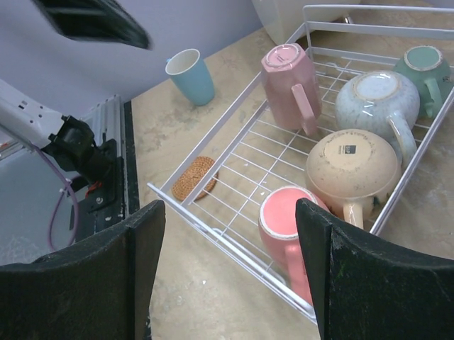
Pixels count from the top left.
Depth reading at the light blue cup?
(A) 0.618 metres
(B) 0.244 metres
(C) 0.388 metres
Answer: (A)
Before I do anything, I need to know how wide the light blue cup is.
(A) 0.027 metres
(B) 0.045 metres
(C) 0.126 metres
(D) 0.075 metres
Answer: (D)
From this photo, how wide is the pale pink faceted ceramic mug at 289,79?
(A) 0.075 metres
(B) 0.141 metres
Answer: (A)
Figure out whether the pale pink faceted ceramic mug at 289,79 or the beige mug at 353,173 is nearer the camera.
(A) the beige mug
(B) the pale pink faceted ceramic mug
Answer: (A)
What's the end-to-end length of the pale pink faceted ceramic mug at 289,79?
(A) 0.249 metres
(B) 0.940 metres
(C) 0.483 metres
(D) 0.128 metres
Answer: (D)
